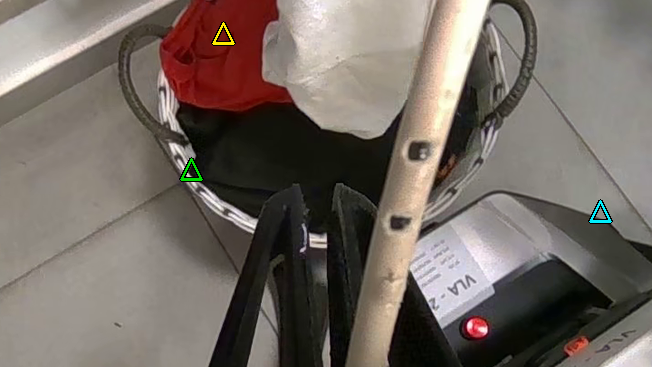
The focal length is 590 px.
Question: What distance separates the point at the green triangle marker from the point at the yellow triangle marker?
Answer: 14.6 cm

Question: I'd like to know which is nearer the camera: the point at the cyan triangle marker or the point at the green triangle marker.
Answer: The point at the green triangle marker

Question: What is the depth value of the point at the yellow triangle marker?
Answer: 62.4 cm

